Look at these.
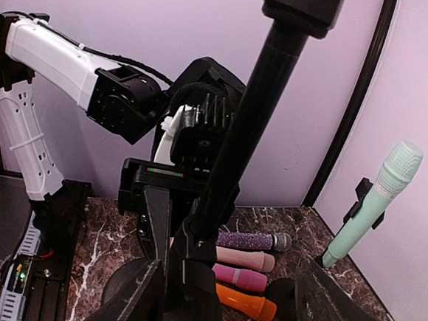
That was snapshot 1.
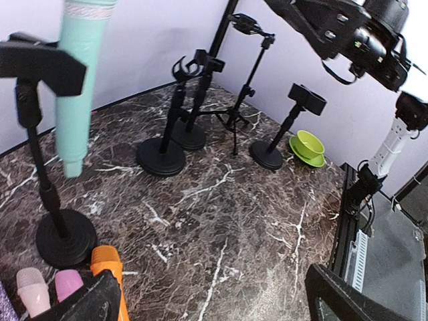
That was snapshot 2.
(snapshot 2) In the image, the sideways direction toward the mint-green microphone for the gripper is left.
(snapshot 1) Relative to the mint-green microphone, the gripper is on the left.
